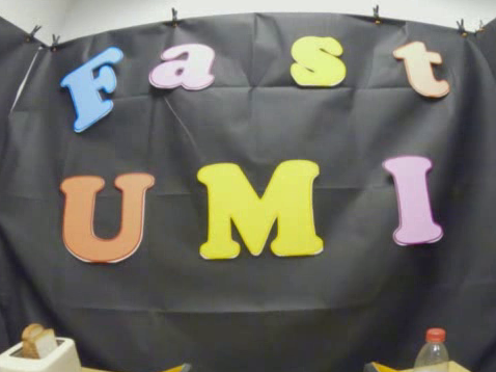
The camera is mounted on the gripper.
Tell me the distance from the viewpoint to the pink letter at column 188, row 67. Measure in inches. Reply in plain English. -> Somewhere near 36.6 inches.
